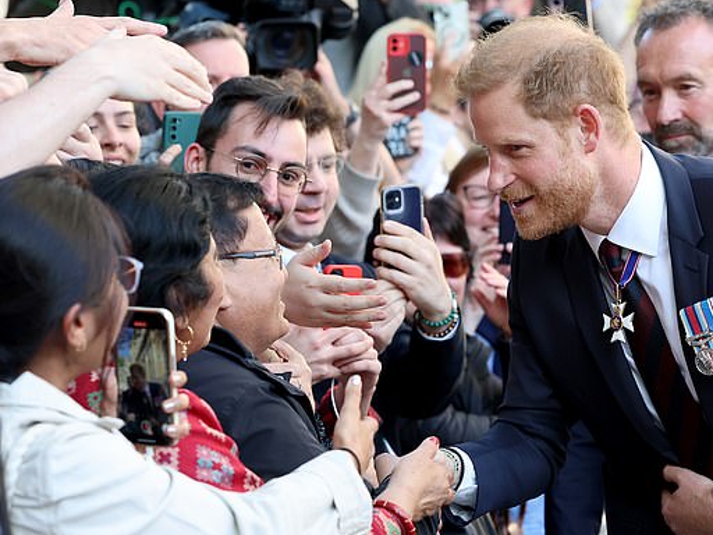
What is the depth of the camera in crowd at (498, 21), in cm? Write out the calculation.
Endpoints: (479, 34), (513, 17)
Actual span ≈ 12.5 cm
Span in pixels = √((513 - 479)² + (34 - 17)²) = 38 px
Focal length ≈ 1390 px
Depth = focal length × actual span / span in pixels = 1390 × 12.5 / 38 = 457.2 cm
